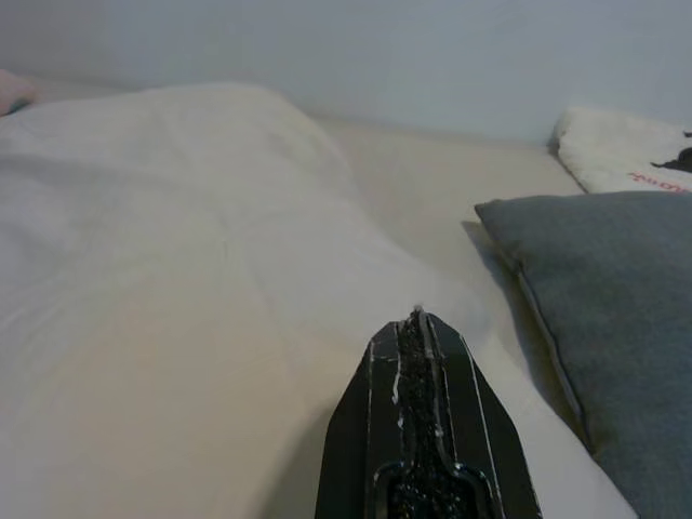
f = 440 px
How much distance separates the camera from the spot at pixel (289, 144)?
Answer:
about 35.1 centimeters
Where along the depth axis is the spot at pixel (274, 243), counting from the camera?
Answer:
about 22.0 centimeters
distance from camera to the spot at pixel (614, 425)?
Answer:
about 28.1 centimeters
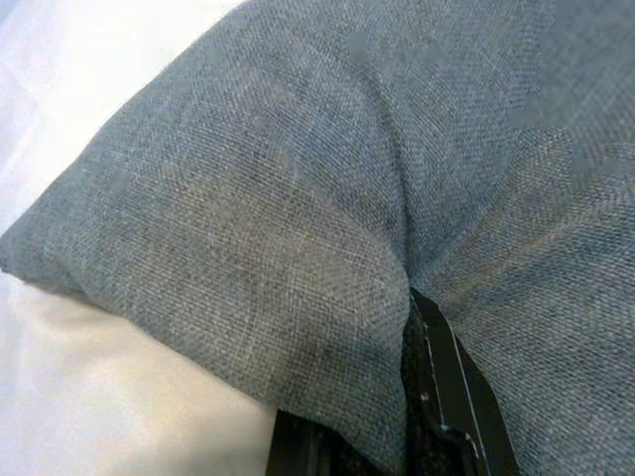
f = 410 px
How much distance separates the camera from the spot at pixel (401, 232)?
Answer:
about 9.1 centimeters
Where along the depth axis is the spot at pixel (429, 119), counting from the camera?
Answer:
about 9.3 centimeters
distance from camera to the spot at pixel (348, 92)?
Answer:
about 8.6 centimeters
